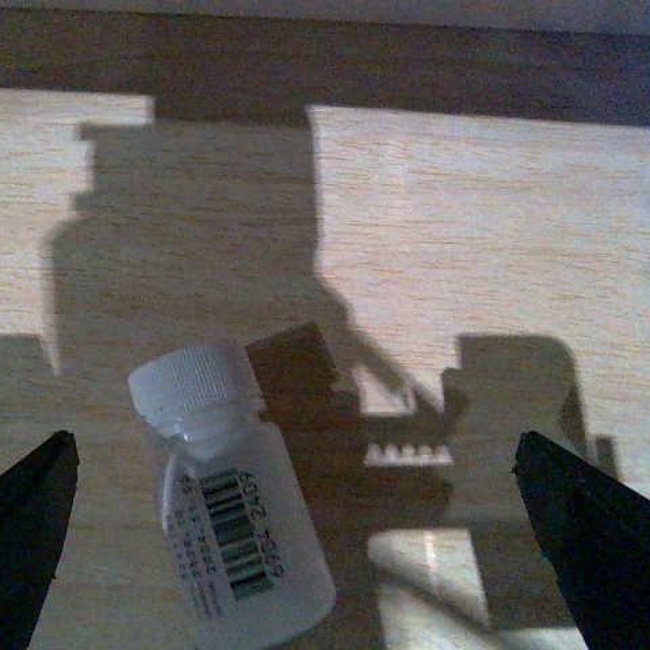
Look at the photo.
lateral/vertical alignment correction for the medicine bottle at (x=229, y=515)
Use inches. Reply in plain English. Needs 0.4 in left and 0.3 in down to point at the medicine bottle at (x=229, y=515).
